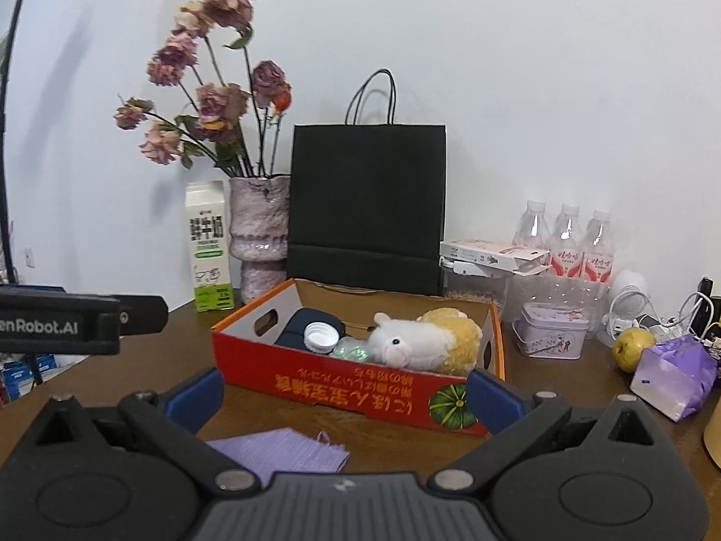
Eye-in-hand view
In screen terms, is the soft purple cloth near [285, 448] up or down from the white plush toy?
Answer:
down
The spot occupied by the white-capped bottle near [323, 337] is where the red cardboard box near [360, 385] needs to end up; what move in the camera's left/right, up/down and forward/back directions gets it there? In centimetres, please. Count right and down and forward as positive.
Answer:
(-4.2, -3.9, 7.1)
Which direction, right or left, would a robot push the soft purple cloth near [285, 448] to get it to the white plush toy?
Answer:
right
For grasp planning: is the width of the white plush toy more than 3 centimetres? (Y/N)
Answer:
Y
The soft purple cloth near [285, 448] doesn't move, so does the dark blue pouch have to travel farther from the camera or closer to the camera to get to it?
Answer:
closer
